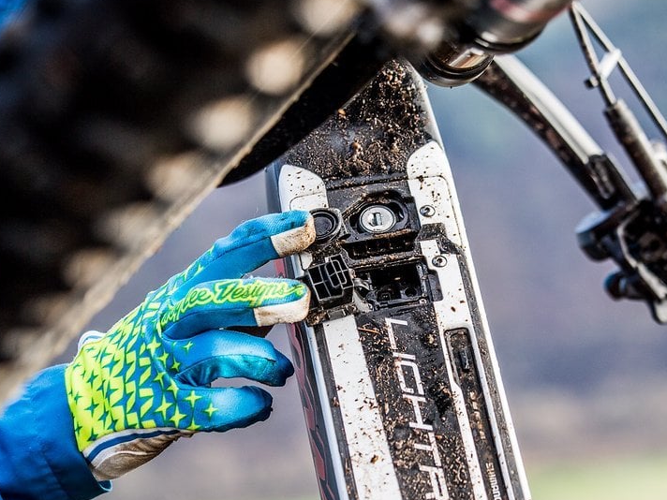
Operator: Does the blue and green glove fall at a range of less than 1000 mm from the camera? Reply YES or NO.
Robot: YES
Operator: closer to camera: the spot at pixel (162,30) or the spot at pixel (431,199)? Tell me briefly.
Robot: It's the spot at pixel (162,30).
Operator: What's farther from the viewpoint: the spot at pixel (313,226) or the spot at pixel (70,139)? Tell me briefly.
Robot: That would be the spot at pixel (313,226).
Operator: What is the true 3D distance from the spot at pixel (431,199) to the blue and green glove located at (187,352)? Tell me briefly.
Robot: approx 160 mm
